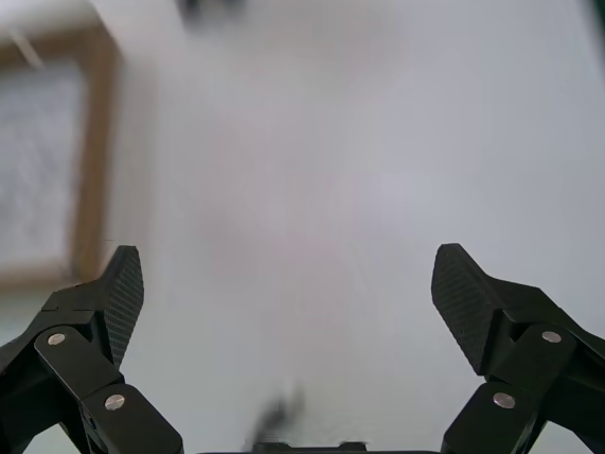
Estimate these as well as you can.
Which of the spot at (437, 431) and the spot at (127, 65) is at the front, depth-wise? The spot at (437, 431)
Tell me how far into the scene the spot at (456, 223) sits, measured from the camera. In inches, please. Roughly is fine. About 13 in
how far away is the spot at (23, 93) from the camera in this shot
In inches, please. Roughly is fine. About 17 in
What's the distance between the spot at (23, 93) and the spot at (127, 65)? In inches, please. Roughly is fine. About 4 in
